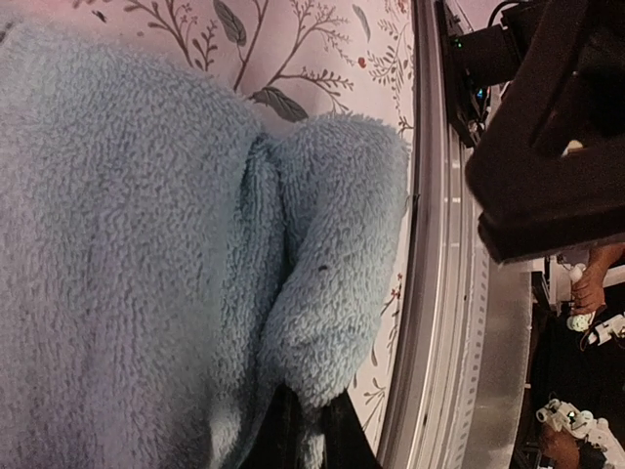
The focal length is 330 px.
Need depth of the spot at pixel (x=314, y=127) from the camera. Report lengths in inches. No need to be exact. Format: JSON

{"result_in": 3}

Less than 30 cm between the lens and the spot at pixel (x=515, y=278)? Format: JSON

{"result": false}

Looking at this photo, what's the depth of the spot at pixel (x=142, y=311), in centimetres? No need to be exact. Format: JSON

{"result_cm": 6}

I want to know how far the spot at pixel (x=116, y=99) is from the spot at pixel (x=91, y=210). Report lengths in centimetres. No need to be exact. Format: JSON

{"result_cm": 3}

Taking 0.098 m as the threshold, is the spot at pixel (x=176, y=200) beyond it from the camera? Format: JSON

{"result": false}

